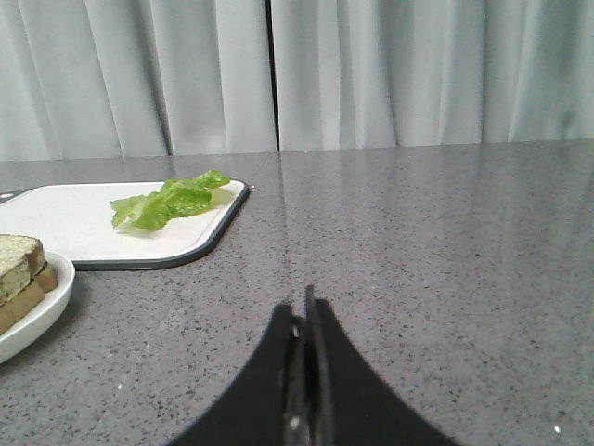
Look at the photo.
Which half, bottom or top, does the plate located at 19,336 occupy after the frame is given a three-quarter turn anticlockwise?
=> top
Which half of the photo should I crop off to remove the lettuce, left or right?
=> left
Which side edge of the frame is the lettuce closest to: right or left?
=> left
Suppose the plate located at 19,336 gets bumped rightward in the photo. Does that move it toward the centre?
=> yes
